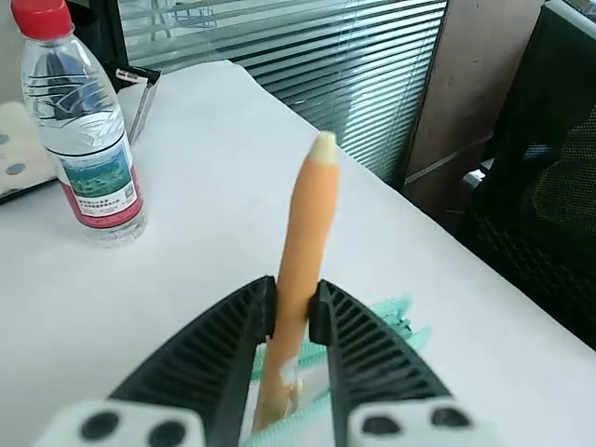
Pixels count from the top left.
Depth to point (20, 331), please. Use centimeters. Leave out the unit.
35
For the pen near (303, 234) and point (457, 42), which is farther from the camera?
point (457, 42)
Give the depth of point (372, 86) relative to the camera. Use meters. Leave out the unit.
0.97
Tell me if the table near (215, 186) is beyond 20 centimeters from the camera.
Yes
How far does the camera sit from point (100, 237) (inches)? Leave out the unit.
16
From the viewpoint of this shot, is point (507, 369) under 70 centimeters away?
Yes
